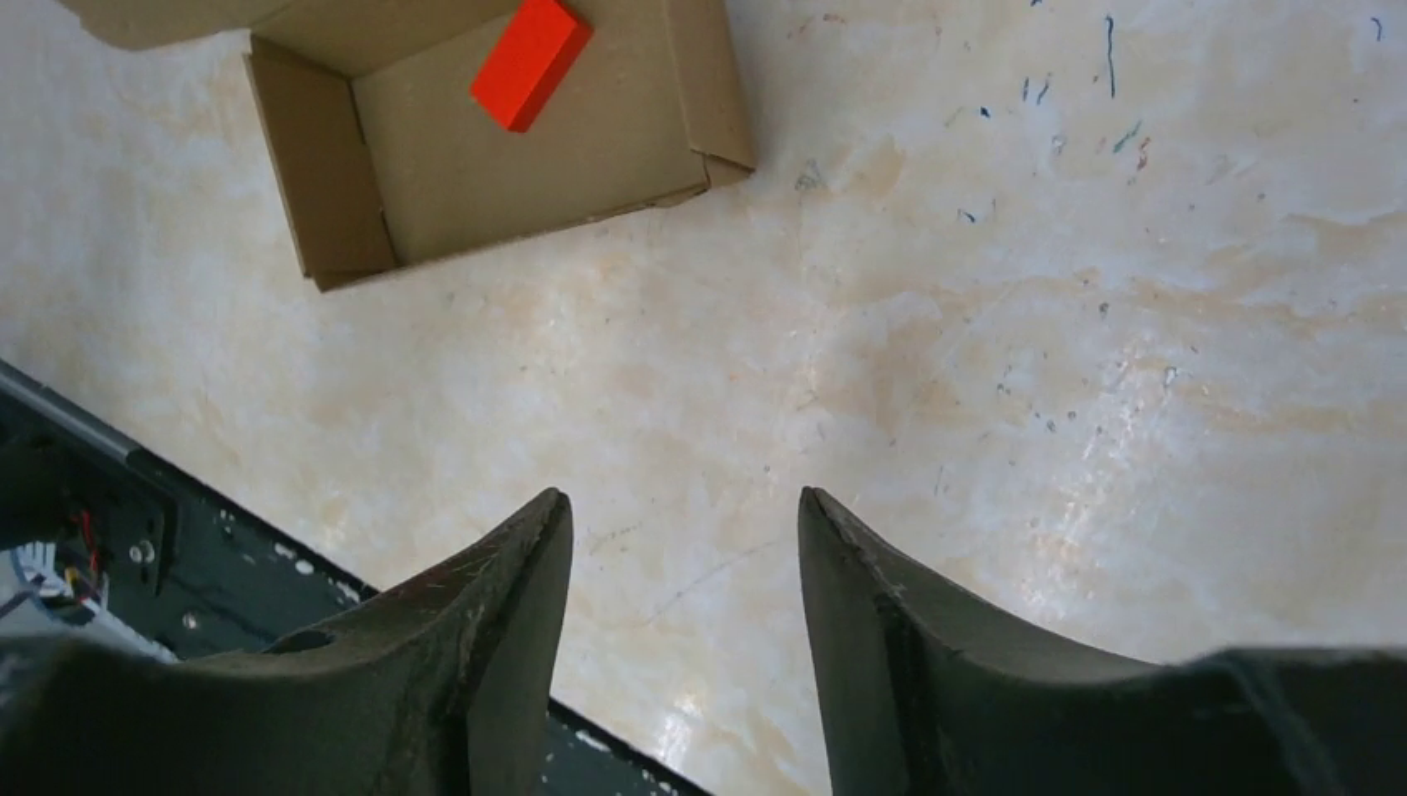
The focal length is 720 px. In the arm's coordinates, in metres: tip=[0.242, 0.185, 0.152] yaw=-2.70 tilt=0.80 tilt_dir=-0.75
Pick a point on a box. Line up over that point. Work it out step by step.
Box: pixel (412, 186)
Where the gripper would land: (816, 410)
Offset right in the image: about -0.185 m
Offset up in the image: about 0.092 m
Image right, in the arm's axes = (cos(yaw), sin(yaw)) = (cos(-2.70), sin(-2.70)) = (-0.904, -0.427)
Image up, in the arm's axes = (-sin(yaw), cos(yaw)) = (0.427, -0.904)
Move = offset right * image right + offset up * image up = -0.185 * (-0.904, -0.427) + 0.092 * (0.427, -0.904) = (0.207, -0.004) m
Target = tip + move = (0.242, 0.185) + (0.207, -0.004) = (0.449, 0.181) m
Distance to move = sqrt(0.207^2 + (-0.004)^2) = 0.207 m
Lined up already (within 0.02 m)? 0.207 >= 0.02, so no
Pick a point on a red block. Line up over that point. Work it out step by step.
Red block: pixel (540, 45)
Where the gripper would land: (816, 410)
Offset right in the image: about -0.107 m
Offset up in the image: about 0.139 m
Image right, in the arm's axes = (cos(yaw), sin(yaw)) = (cos(-2.70), sin(-2.70)) = (-0.904, -0.427)
Image up, in the arm's axes = (-sin(yaw), cos(yaw)) = (0.427, -0.904)
Move = offset right * image right + offset up * image up = -0.107 * (-0.904, -0.427) + 0.139 * (0.427, -0.904) = (0.156, -0.080) m
Target = tip + move = (0.242, 0.185) + (0.156, -0.080) = (0.398, 0.105) m
Distance to move = sqrt(0.156^2 + (-0.080)^2) = 0.175 m
Lined up already (within 0.02 m)? 0.175 >= 0.02, so no
